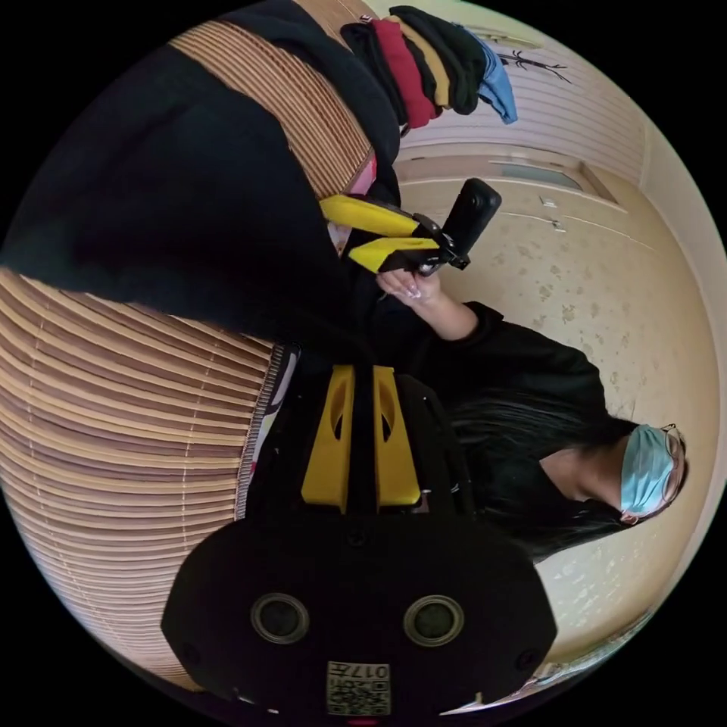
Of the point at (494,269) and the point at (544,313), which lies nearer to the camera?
the point at (544,313)

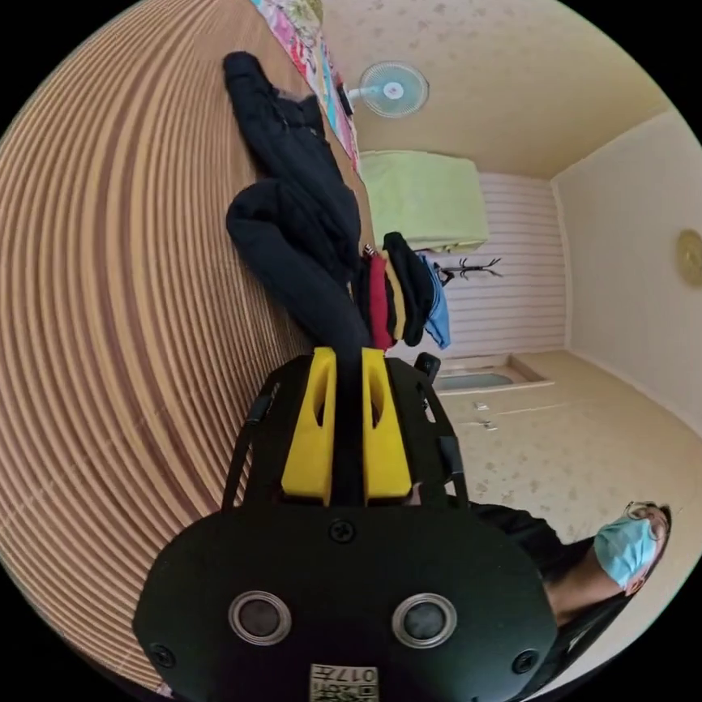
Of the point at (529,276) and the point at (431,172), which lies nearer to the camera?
the point at (431,172)

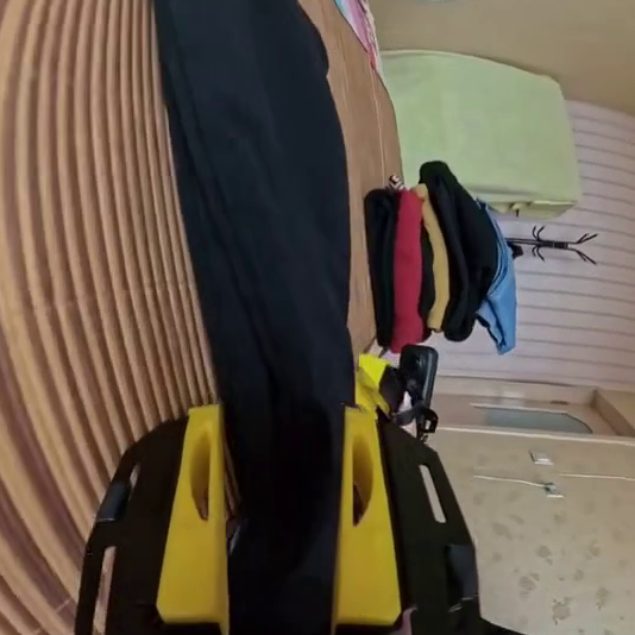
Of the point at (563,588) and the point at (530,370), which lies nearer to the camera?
the point at (563,588)

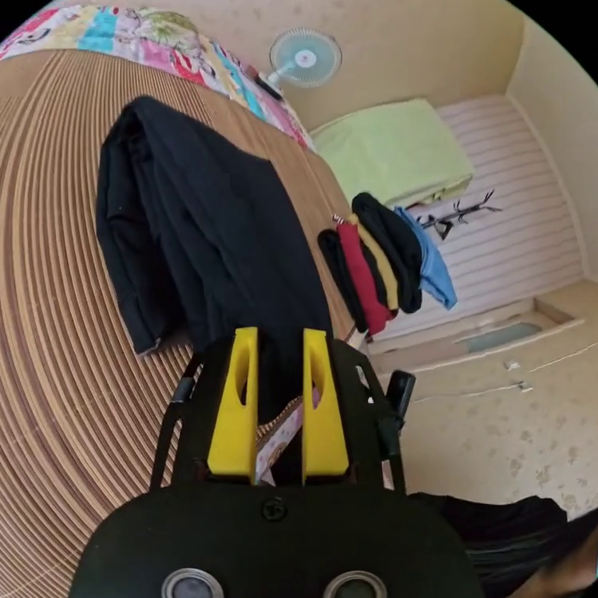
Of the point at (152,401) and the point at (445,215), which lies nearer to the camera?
the point at (152,401)

